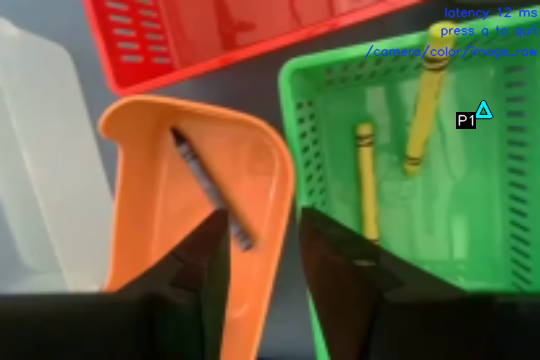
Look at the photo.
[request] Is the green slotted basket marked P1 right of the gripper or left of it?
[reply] Right.
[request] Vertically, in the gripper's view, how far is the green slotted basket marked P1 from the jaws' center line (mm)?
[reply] Up by 24 millimeters.
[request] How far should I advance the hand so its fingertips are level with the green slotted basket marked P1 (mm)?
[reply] 76 millimeters.
